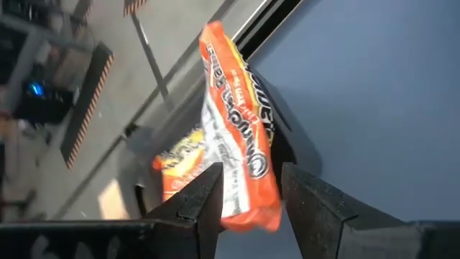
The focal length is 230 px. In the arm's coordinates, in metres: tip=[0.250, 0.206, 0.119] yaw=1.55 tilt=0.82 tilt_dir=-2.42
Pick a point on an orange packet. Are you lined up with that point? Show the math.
Orange packet: pixel (237, 155)
Spot straight below the gripper: (272, 173)
Offset right in the picture ~ -0.022 m
Offset up in the picture ~ 0.011 m
Picture right, in the arm's axes = (cos(yaw), sin(yaw)) = (cos(1.55), sin(1.55)) = (0.021, 1.000)
Picture up, in the arm's axes = (-sin(yaw), cos(yaw)) = (-1.000, 0.021)
Move = offset right * picture right + offset up * picture up = -0.022 * (0.021, 1.000) + 0.011 * (-1.000, 0.021) = (-0.011, -0.022) m
New position = tip + move = (0.250, 0.206) + (-0.011, -0.022) = (0.239, 0.184) m
Distance to move = sqrt((-0.011)**2 + (-0.022)**2) = 0.025 m
Lined up (within 0.02 m)? 0.025 >= 0.02, so no
